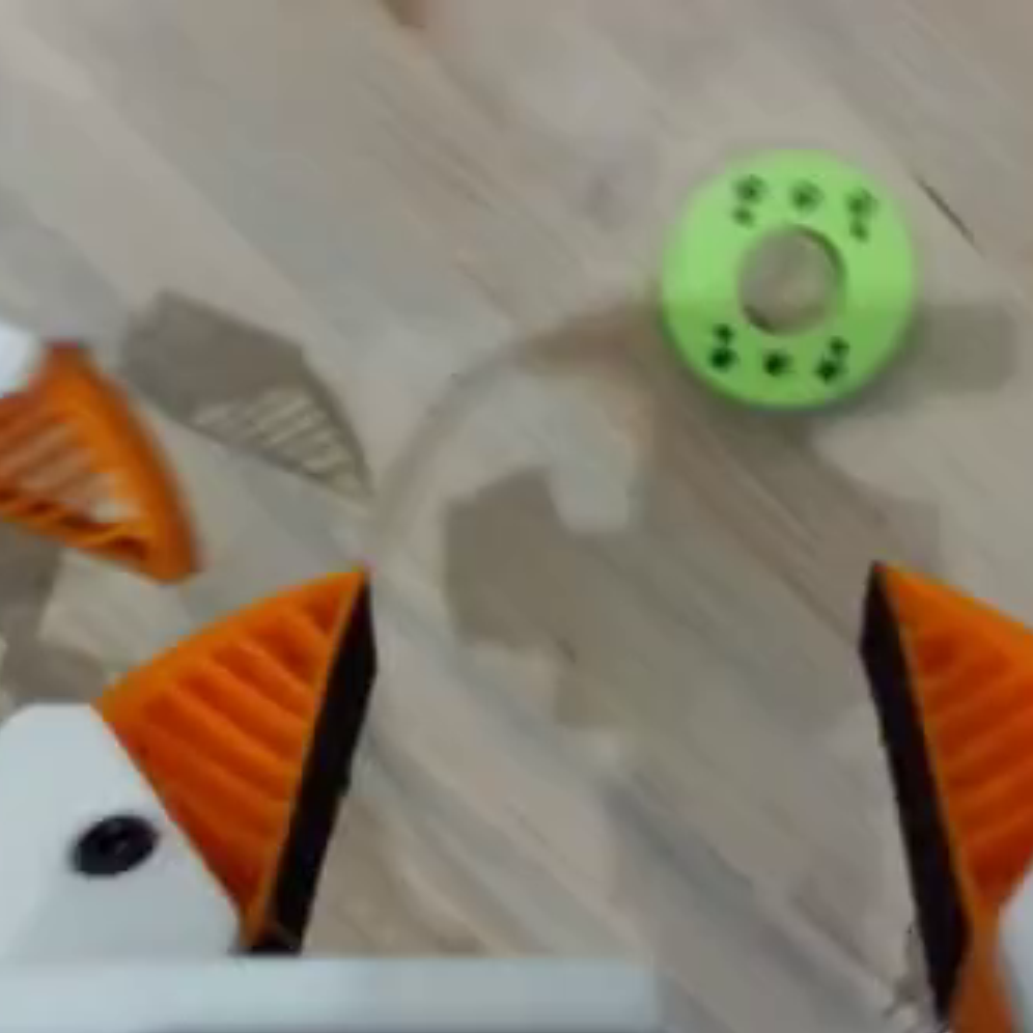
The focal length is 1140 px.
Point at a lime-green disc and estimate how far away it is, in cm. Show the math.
Position in the image: (794, 191)
Edges: (788, 154), (788, 409)
Apparent span = 409 - 154 = 255 px
Real span: about 8.6 cm
Distance = focal length * real span / apparent span = 1140 * 8.6 / 255 = 38.4 cm
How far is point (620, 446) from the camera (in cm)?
42.1
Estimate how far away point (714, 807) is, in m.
0.445
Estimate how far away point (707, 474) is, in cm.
42.3
